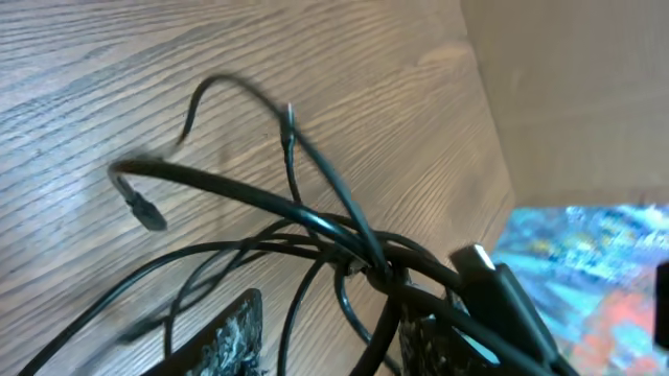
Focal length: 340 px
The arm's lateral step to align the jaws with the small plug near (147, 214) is 14.7 centimetres to the left.
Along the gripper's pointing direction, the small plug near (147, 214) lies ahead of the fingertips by 15.8 centimetres.
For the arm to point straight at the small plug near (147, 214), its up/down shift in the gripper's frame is 6.3 centimetres down.
